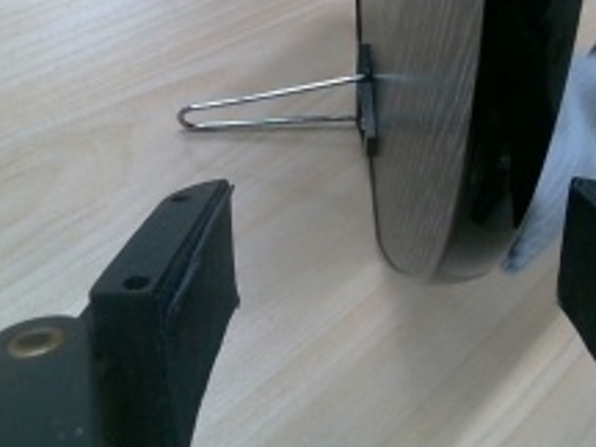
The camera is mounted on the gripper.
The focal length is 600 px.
Measured from the camera, is pixel (390, 224) farther than pixel (208, 293)? (Y/N)
Y
I'm wondering how far pixel (459, 266) is from pixel (37, 263). (Unit: m) Digits only.
0.147
Depth to pixel (288, 299), please. (Unit: m) Digits only.
0.207
depth from camera for pixel (459, 266)
(Unit: m) Digits only.
0.108
Tell me the distance between the camera and pixel (473, 166). (Unit: m) Digits only.
0.087
Is it pixel (175, 338) or pixel (37, 263) that's farther from the camera?
pixel (37, 263)
